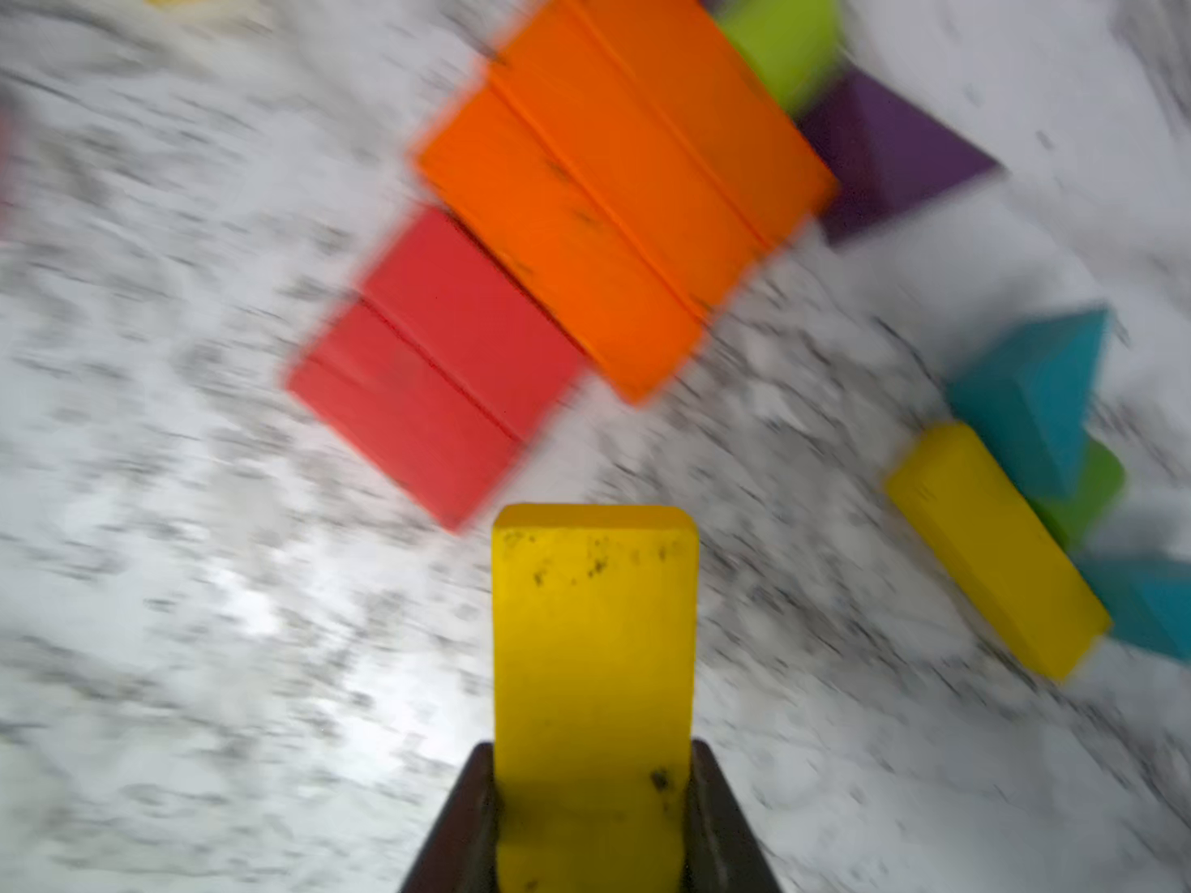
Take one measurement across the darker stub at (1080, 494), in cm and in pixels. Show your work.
True span ~ 3.5 cm
Edges: (1048, 531), (1115, 456)
Span in pixels = sqrt((1115 - 1048)**2 + (531 - 456)**2) = 101 px
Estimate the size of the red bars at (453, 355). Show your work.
True span ~ 5.8 cm
Edges: (365, 456), (516, 285)
Span in pixels = sqrt((516 - 365)**2 + (456 - 285)**2) = 228 px
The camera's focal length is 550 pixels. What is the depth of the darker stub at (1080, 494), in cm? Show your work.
Distance = focal length * true span / span in pixels = 550 * 3.5 / 101 = 19.1 cm
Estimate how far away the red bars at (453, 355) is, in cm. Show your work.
Distance = focal length * true span / span in pixels = 550 * 5.8 / 228 = 14.0 cm
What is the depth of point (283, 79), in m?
0.149
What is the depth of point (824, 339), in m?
0.182
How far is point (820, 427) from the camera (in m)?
0.183
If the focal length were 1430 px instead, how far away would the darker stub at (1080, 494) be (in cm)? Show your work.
Distance = focal length * true span / span in pixels = 1430 * 3.5 / 101 = 49.6 cm
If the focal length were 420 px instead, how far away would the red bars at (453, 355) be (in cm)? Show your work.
Distance = focal length * true span / span in pixels = 420 * 5.8 / 228 = 10.7 cm
